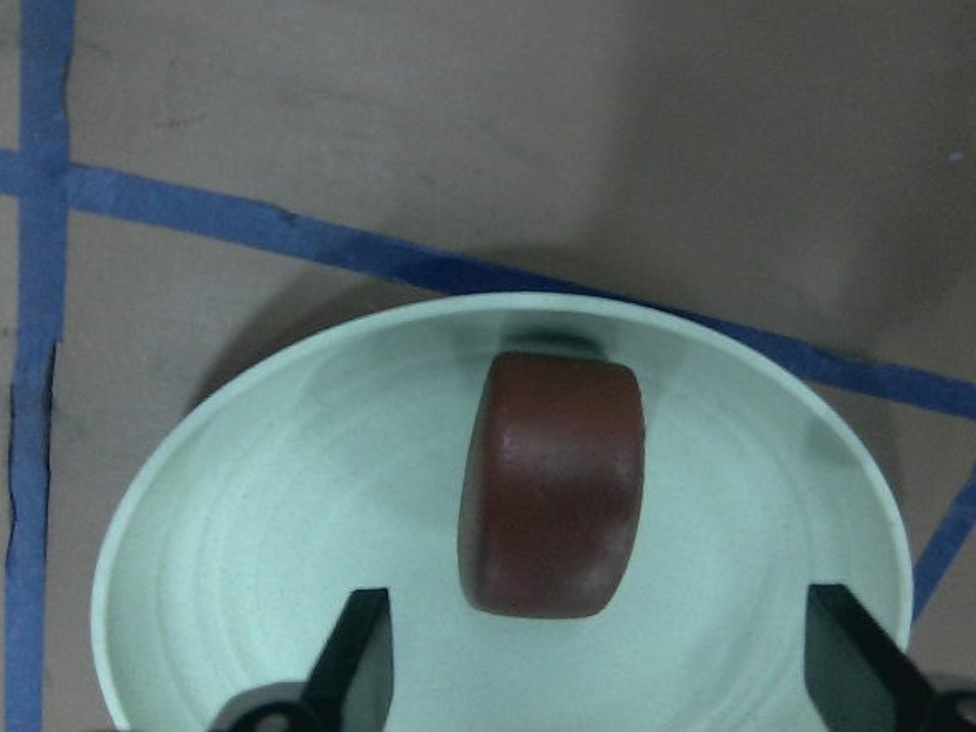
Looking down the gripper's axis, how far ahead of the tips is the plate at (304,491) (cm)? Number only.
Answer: 3.3
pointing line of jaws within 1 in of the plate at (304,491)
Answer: no
